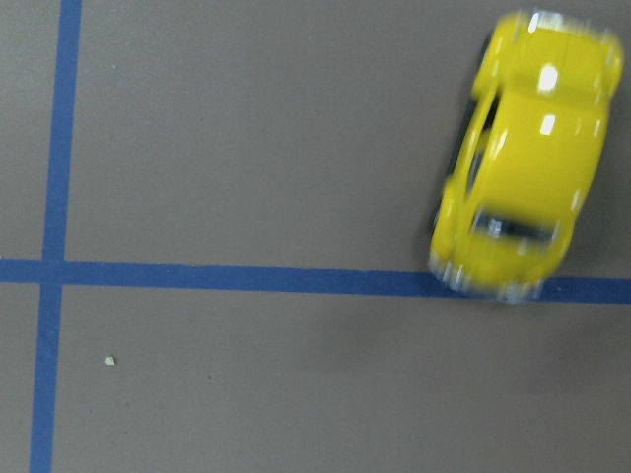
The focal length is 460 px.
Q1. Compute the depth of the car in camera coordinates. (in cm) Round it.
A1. About 15 centimeters

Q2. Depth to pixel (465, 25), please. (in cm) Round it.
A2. About 19 centimeters

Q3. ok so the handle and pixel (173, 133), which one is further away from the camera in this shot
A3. Not in this picture

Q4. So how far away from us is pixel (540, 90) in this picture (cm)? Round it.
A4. About 16 centimeters

